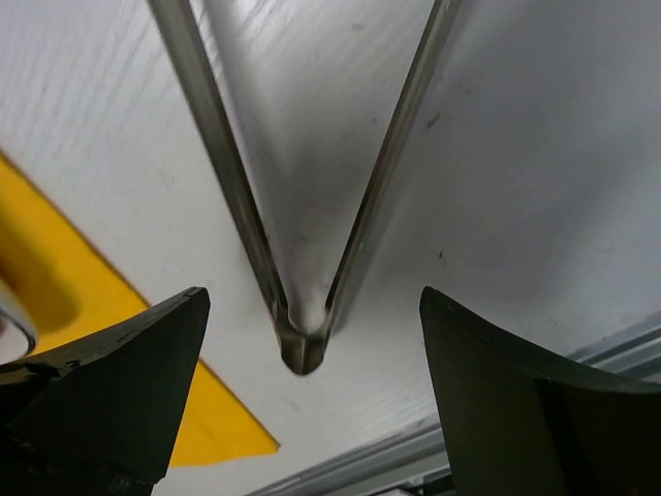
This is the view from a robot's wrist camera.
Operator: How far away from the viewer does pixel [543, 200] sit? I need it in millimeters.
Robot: 144 millimeters.
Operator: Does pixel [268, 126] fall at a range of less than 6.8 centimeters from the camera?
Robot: No.
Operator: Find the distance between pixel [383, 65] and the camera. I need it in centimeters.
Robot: 12 centimeters.
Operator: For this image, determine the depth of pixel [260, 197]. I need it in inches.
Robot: 6 inches.
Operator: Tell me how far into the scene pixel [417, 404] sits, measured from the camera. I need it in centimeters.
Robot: 22 centimeters.
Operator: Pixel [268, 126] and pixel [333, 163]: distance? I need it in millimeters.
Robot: 26 millimeters.
